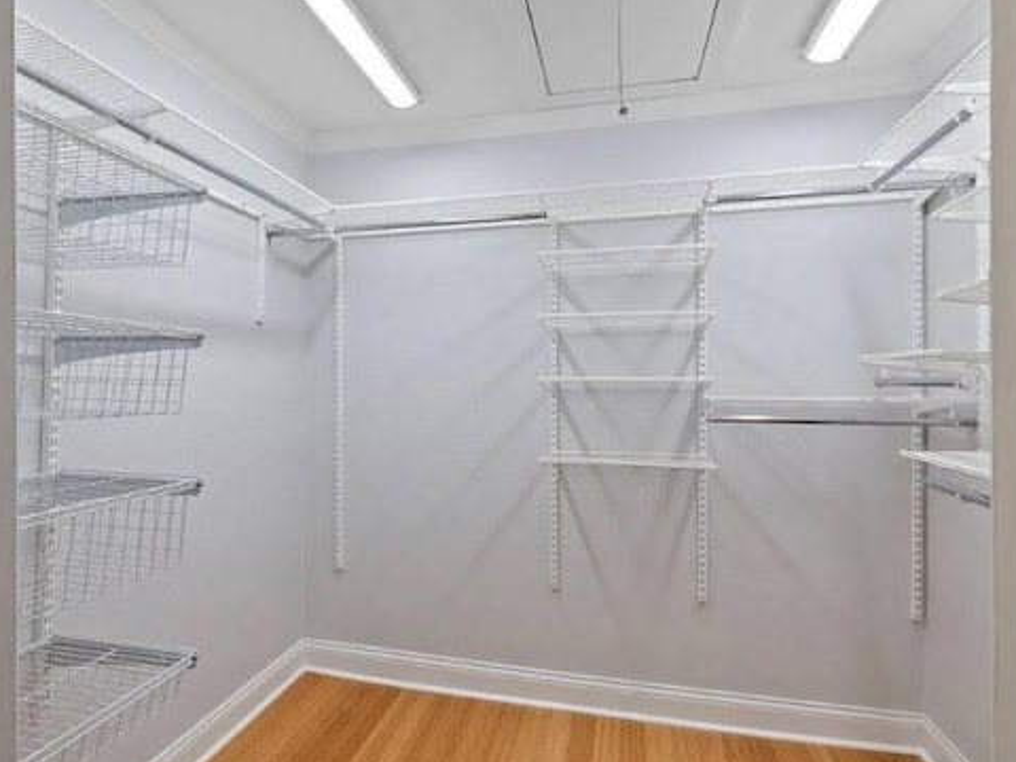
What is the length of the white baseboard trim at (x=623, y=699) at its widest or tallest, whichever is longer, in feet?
9.2 feet

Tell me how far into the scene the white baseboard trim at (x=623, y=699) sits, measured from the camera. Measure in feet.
9.3 feet

